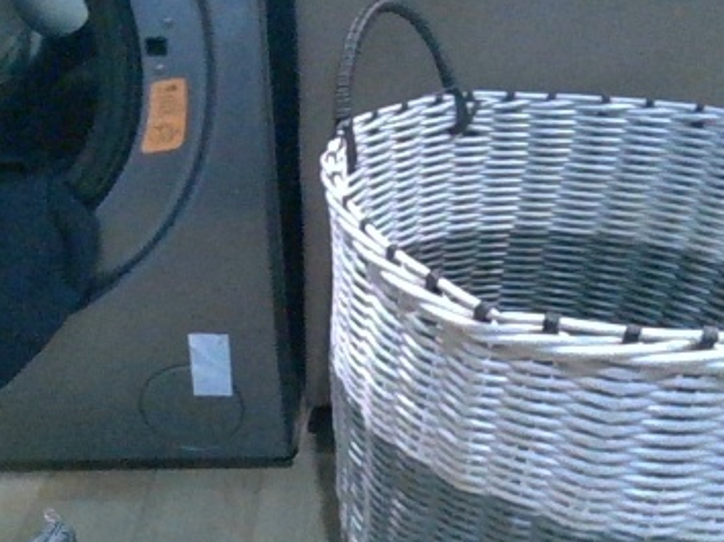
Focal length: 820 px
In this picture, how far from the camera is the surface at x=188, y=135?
67.5 cm

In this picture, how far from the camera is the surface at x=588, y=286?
71.7 cm

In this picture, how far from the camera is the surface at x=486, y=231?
70.0 cm

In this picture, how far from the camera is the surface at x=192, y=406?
74.7 cm

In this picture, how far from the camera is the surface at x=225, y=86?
65.7 cm

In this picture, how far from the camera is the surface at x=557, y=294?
72.0 cm

